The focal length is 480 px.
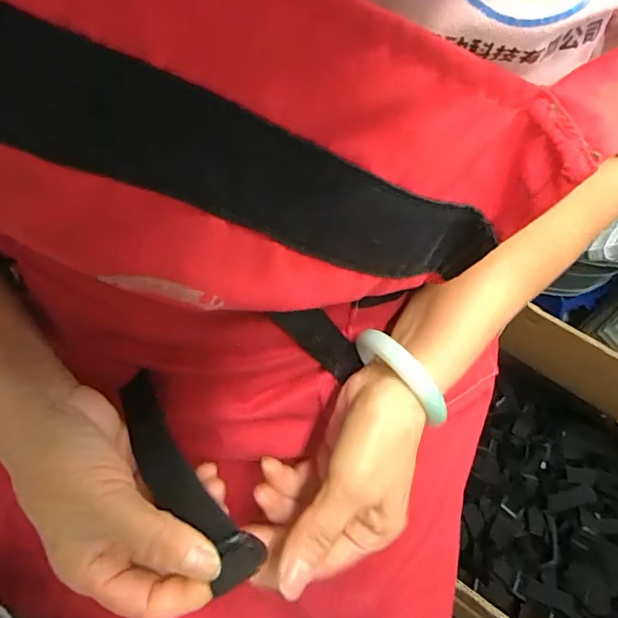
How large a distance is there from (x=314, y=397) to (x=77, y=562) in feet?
0.539

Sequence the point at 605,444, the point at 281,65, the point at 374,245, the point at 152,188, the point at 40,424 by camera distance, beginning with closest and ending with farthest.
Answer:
1. the point at 281,65
2. the point at 152,188
3. the point at 374,245
4. the point at 40,424
5. the point at 605,444

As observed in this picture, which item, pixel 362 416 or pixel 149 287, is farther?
pixel 362 416

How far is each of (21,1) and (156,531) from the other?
0.208 m

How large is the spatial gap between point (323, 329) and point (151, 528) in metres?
0.144

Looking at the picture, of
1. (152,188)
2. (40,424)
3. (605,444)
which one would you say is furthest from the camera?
(605,444)

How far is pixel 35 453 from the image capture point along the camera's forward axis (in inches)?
8.85

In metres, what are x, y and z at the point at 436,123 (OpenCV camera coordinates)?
(0.046, -0.067, 0.175)

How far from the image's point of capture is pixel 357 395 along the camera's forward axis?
0.905 ft

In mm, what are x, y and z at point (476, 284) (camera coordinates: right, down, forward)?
(97, -14, 280)

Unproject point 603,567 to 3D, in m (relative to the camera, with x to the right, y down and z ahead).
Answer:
(0.416, 0.365, 0.679)

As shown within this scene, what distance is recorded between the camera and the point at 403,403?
0.260 metres

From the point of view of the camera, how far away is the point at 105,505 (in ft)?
0.724

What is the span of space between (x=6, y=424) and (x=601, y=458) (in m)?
0.874

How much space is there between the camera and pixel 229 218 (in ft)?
0.641

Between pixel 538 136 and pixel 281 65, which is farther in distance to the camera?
pixel 538 136

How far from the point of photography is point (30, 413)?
0.765 ft

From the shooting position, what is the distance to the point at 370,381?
27.7 centimetres

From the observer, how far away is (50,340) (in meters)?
0.283

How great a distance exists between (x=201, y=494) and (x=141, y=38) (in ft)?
0.683

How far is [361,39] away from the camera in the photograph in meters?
0.150

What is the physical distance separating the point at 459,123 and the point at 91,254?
150 mm

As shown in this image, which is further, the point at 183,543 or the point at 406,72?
the point at 183,543
